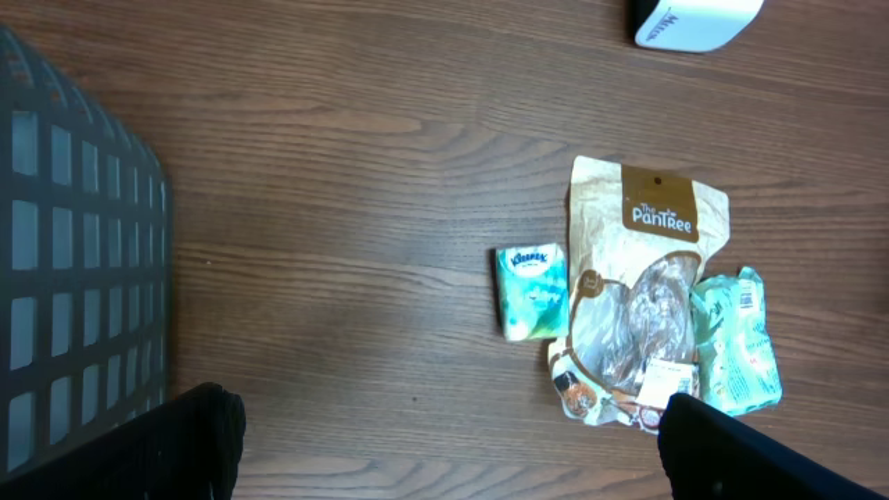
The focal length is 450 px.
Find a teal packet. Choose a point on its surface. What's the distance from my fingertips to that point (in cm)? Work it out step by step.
Where the fingertips would meet: at (442, 411), depth: about 9.5 cm
Teal packet: at (736, 354), depth: about 39.2 cm
Ahead = object depth - fingertip depth = 39.2 - 9.5 = 29.7 cm
Right of the fingertips: about 25.5 cm
Down from the fingertips: about 5.7 cm
Straight-line distance = sqrt(ahead^2 + right^2 + down^2) = sqrt(29.7^2 + 25.5^2 + 5.7^2) = 39.6 cm
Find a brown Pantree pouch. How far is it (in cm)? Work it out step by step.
Location: (649, 217)
Opposite edges: (621, 421), (655, 170)
Span in the image = sqrt((655 - 621)^2 + (421 - 170)^2) = 253 px
Real span: about 21.9 cm
Distance from the camera = focal length * real span / span in the image = 450 * 21.9 / 253 = 39.0 cm
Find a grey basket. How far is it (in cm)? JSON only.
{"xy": [85, 192], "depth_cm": 20.3}
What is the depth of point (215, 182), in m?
0.356
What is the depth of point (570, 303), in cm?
37.7
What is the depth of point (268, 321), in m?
0.360
